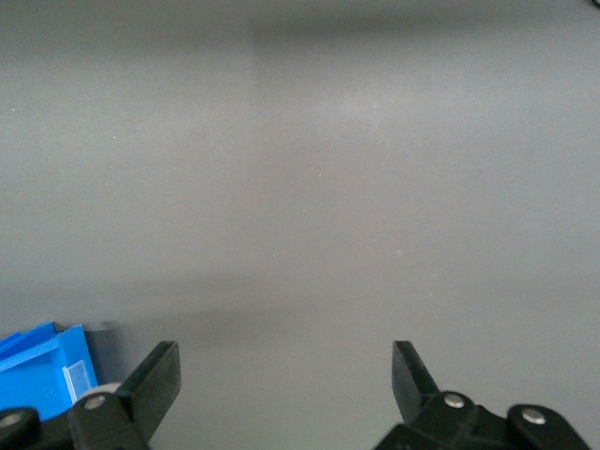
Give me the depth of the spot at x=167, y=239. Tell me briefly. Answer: Depth: 55.2cm.
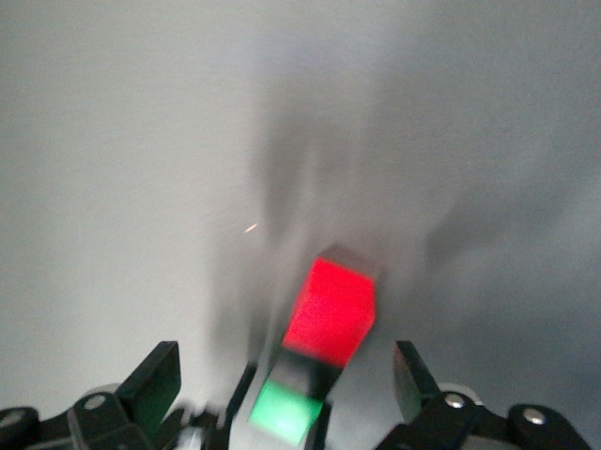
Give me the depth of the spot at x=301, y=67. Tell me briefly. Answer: Depth: 16.5cm.
